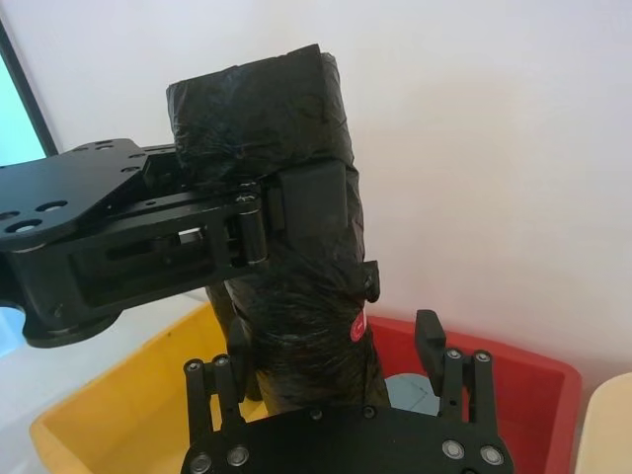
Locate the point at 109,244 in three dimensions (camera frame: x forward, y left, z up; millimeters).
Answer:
(96, 52, -2)

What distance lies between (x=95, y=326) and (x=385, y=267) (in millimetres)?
303

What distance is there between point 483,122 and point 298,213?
0.692 feet

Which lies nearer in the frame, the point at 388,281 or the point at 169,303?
the point at 388,281

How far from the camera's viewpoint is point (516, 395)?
0.298 meters

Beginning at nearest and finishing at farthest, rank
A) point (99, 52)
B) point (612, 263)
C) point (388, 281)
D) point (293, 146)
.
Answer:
point (293, 146) → point (612, 263) → point (388, 281) → point (99, 52)

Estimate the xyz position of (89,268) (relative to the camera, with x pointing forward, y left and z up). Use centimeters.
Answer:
(9.7, 5.8, -0.8)

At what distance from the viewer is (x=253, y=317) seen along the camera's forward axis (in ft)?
0.434

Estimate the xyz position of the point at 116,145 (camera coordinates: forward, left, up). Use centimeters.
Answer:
(15.3, 8.0, 3.6)

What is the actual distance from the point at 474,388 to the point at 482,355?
0.015 metres

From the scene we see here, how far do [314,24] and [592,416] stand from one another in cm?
34.3

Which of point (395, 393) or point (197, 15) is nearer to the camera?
point (395, 393)

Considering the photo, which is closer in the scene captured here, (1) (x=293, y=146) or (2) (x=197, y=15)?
(1) (x=293, y=146)

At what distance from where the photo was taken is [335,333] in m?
0.133

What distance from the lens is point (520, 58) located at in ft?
0.782

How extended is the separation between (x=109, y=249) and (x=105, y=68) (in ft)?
1.710

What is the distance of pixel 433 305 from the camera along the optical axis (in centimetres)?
36.0

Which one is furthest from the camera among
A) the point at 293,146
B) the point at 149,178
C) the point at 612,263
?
the point at 612,263

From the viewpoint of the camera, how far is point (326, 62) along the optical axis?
0.115 meters

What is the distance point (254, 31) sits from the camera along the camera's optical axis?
1.144ft

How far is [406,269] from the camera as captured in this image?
361 millimetres

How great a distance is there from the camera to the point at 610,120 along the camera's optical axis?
0.225m

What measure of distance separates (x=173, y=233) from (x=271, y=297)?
0.124 feet
